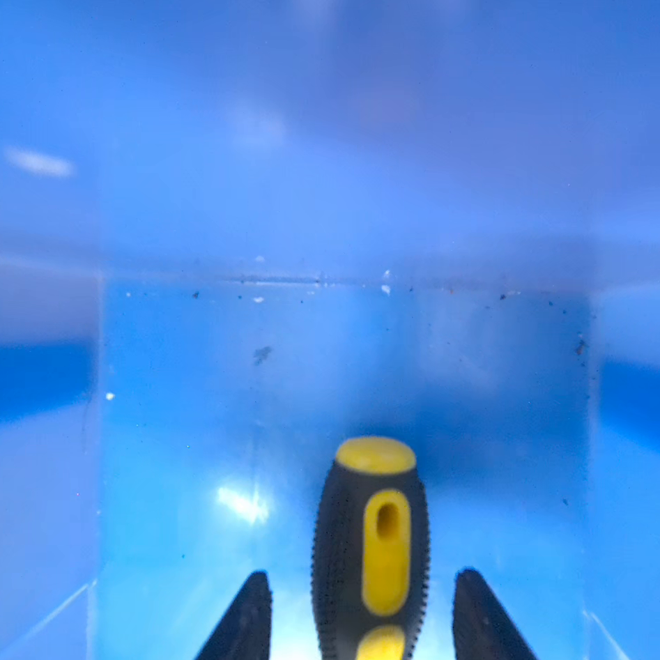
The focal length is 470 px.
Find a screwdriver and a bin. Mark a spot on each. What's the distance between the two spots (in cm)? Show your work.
Screwdriver: at (369, 557), depth ≈ 9.3 cm
Bin: at (184, 369), depth ≈ 12.1 cm
Gap in the image plane ≈ 5.8 cm
Depth gap = 12.1 - 9.3 = 2.8 cm
Total distance = sqrt(gap in the image plane^2 + depth gap^2) = sqrt(5.8^2 + 2.8^2) = 6.4 cm
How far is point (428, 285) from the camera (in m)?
0.116
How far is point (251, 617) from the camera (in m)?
0.080
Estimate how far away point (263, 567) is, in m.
0.122
